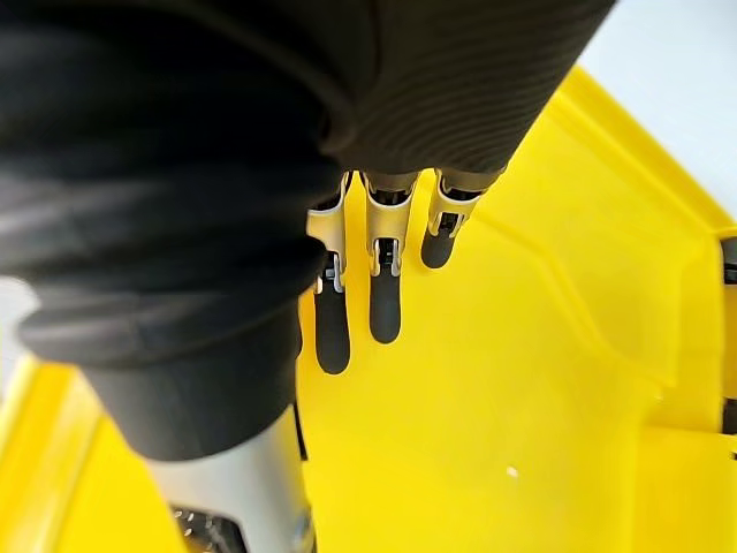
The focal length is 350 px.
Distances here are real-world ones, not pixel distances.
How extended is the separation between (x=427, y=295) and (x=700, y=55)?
338mm

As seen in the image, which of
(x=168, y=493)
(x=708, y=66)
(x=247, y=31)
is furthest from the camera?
(x=708, y=66)

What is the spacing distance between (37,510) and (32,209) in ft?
0.47

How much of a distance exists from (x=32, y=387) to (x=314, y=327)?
108mm

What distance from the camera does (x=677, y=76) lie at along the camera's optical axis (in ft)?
0.87

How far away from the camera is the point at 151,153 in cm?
4.0

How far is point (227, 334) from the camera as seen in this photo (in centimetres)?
5.0

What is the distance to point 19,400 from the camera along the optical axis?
127 millimetres

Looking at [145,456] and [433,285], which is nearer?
[145,456]

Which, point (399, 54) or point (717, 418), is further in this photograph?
point (717, 418)

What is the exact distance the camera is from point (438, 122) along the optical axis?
0.07 meters

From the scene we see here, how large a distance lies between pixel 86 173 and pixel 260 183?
0.02 meters

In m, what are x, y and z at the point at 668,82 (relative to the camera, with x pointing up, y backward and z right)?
(0.161, -0.261, 0.239)

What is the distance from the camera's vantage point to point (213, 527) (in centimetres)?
6.2

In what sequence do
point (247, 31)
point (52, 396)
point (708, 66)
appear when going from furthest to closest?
1. point (708, 66)
2. point (52, 396)
3. point (247, 31)

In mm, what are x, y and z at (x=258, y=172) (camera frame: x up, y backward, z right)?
(16, -47, -14)

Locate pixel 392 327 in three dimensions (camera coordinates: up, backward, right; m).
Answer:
(-0.018, -0.165, 0.016)

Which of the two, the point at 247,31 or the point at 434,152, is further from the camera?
the point at 434,152

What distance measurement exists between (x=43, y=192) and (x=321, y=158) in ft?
0.12

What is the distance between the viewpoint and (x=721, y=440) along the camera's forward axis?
0.708ft

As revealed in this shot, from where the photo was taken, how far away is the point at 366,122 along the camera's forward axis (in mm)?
63

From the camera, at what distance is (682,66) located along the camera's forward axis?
271 mm
